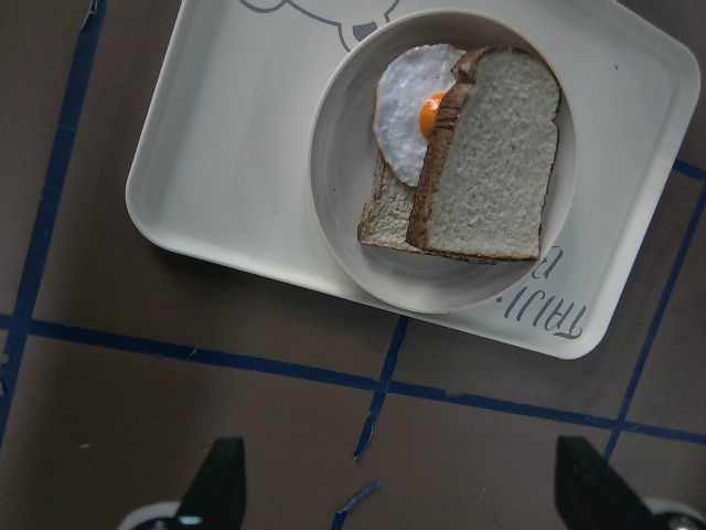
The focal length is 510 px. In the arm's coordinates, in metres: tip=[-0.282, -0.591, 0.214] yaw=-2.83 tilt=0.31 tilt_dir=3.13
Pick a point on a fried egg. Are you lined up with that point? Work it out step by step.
Fried egg: at (413, 85)
Going straight down, the gripper lands at: (288, 294)
Gap right in the picture ≈ 0.078 m
Gap up in the picture ≈ 0.136 m
Picture right, in the arm's axes = (cos(yaw), sin(yaw)) = (cos(-2.83), sin(-2.83)) = (-0.952, -0.307)
Picture up, in the arm's axes = (-sin(yaw), cos(yaw)) = (0.307, -0.952)
Move = gap right × picture right + gap up × picture up = 0.078 × (-0.952, -0.307) + 0.136 × (0.307, -0.952) = (-0.033, -0.153) m
Goal = tip + move = (-0.282, -0.591) + (-0.033, -0.153) = (-0.315, -0.744) m
Length of the move = √((-0.033)² + (-0.153)²) = 0.157 m
Lined up (within 0.02 m)? 0.157 ≥ 0.02, so no
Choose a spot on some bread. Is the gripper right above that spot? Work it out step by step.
Bread: at (489, 160)
Going straight down, the gripper lands at: (288, 294)
Gap right in the picture ≈ 0.115 m
Gap up in the picture ≈ 0.089 m
Picture right, in the arm's axes = (cos(yaw), sin(yaw)) = (cos(-2.83), sin(-2.83)) = (-0.952, -0.307)
Picture up, in the arm's axes = (-sin(yaw), cos(yaw)) = (0.307, -0.952)
Move = gap right × picture right + gap up × picture up = 0.115 × (-0.952, -0.307) + 0.089 × (0.307, -0.952) = (-0.082, -0.120) m
Goal = tip + move = (-0.282, -0.591) + (-0.082, -0.120) = (-0.364, -0.711) m
Length of the move = √((-0.082)² + (-0.120)²) = 0.145 m
Lined up (within 0.02 m)? 0.145 ≥ 0.02, so no
